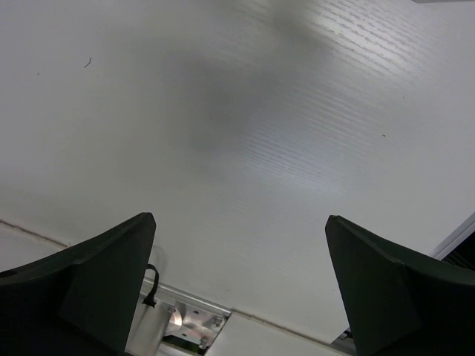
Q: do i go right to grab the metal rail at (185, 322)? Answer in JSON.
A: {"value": false}
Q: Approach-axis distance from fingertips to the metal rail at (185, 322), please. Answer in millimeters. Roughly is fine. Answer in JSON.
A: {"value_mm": 21}
